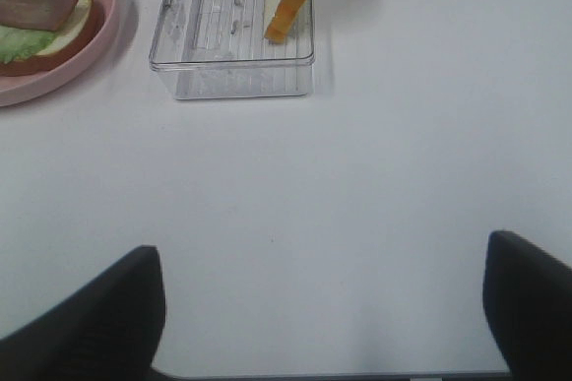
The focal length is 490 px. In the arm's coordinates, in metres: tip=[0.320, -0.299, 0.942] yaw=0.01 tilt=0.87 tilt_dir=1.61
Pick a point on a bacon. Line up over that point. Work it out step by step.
Bacon: at (25, 10)
Going straight down, the gripper lands at: (317, 362)
Offset right in the image ≈ -0.263 m
Offset up in the image ≈ 0.296 m
Image right, in the arm's axes = (cos(yaw), sin(yaw)) = (cos(0.01), sin(0.01)) = (1.000, 0.010)
Image up, in the arm's axes = (-sin(yaw), cos(yaw)) = (-0.010, 1.000)
Move = offset right × image right + offset up × image up = -0.263 × (1.000, 0.010) + 0.296 × (-0.010, 1.000) = (-0.266, 0.293) m
Target = tip + move = (0.320, -0.299) + (-0.266, 0.293) = (0.054, -0.006) m
Distance to move = √((-0.266)² + 0.293²) = 0.396 m
Lined up before the move (within 0.02 m)? 0.396 ≥ 0.02, so no
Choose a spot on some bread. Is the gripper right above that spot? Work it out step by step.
Bread: at (75, 34)
Going straight down, the gripper lands at: (317, 362)
Offset right in the image ≈ -0.216 m
Offset up in the image ≈ 0.273 m
Image right, in the arm's axes = (cos(yaw), sin(yaw)) = (cos(0.01), sin(0.01)) = (1.000, 0.010)
Image up, in the arm's axes = (-sin(yaw), cos(yaw)) = (-0.010, 1.000)
Move = offset right × image right + offset up × image up = -0.216 × (1.000, 0.010) + 0.273 × (-0.010, 1.000) = (-0.219, 0.271) m
Target = tip + move = (0.320, -0.299) + (-0.219, 0.271) = (0.101, -0.028) m
Distance to move = √((-0.219)² + 0.271²) = 0.348 m
Lined up (within 0.02 m)? 0.348 ≥ 0.02, so no
